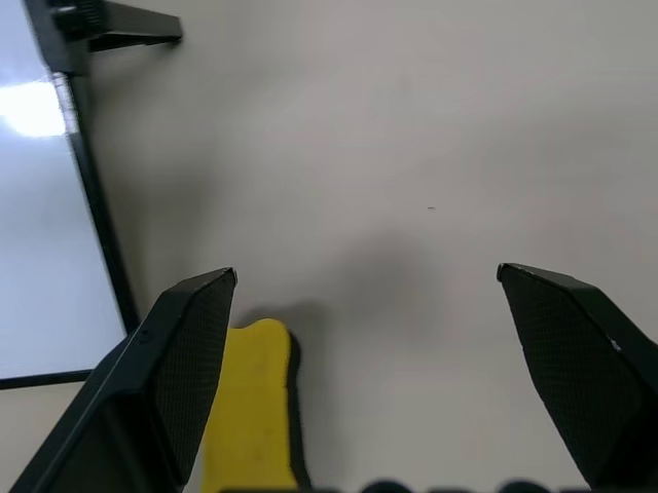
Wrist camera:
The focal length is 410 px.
### Is the spot at 357,279 at less than 12 cm from the camera? Yes or no?
no

### Give the 3D distance separating the spot at 412,275 and the spot at 336,331. Answer in centimeters.
3.9

### In three-dimensional space, how far apart are the spot at 395,276 and the spot at 71,297? Answer in centimeters.
12.5

### Which is nearer in depth, the spot at 412,275 or the spot at 36,193?
spot at 36,193

### How far is the spot at 395,276 from me, looking through this camera? Answer in centimeters.
16.7

### What's the z-distance of the spot at 399,251 from the camera? Answer in centimeters.
16.9

### how far away is the spot at 399,251 from the spot at 357,279
Answer in centimeters.
2.1

